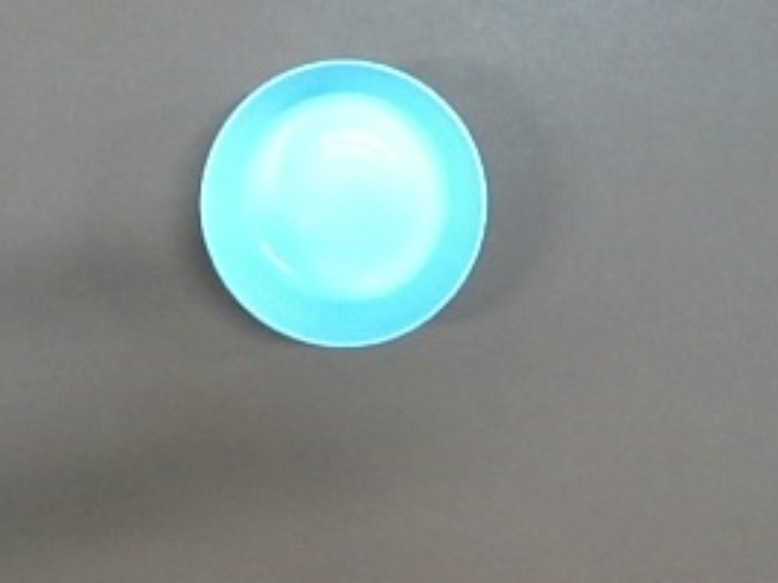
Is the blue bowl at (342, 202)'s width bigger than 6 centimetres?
yes

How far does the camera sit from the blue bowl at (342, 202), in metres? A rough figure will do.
0.51 metres

